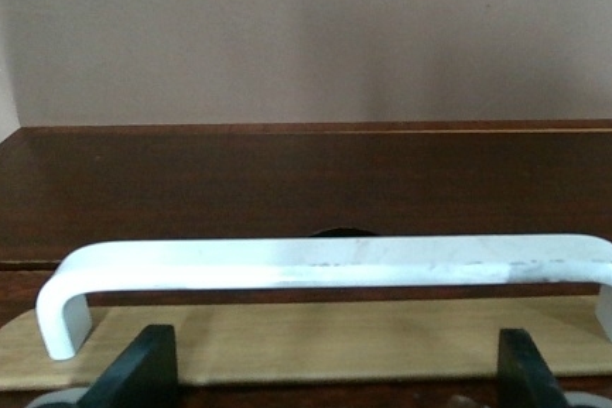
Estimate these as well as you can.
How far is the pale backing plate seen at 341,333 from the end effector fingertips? Roughly 0.7 cm.
